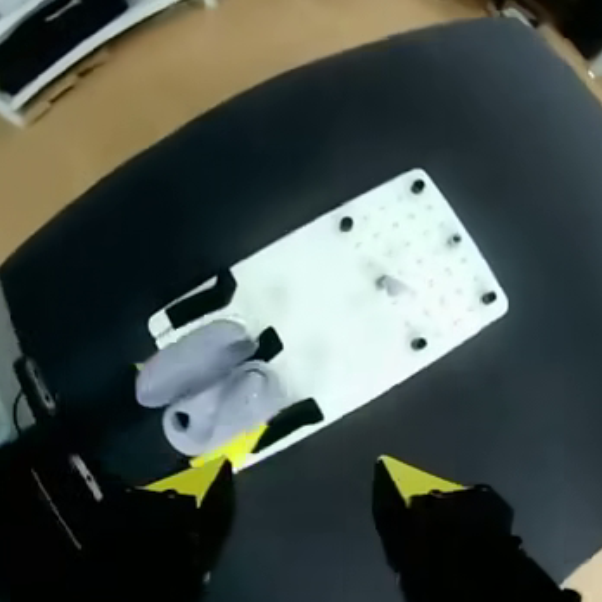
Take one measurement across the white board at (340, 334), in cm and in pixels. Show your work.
Actual span ≈ 16.1 cm
Edge pixels: (283, 238), (378, 397)
Span in pixels = √((378 - 283)² + (397 - 238)²) = 185 px
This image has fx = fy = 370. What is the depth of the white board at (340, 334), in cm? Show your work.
Depth = focal length × actual span / span in pixels = 370 × 16.1 / 185 = 32.2 cm
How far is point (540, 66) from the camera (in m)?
0.349
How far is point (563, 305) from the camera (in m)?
0.316
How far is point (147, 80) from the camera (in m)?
1.184
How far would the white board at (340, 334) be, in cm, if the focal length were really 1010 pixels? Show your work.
Depth = focal length × actual span / span in pixels = 1010 × 16.1 / 185 = 87.9 cm
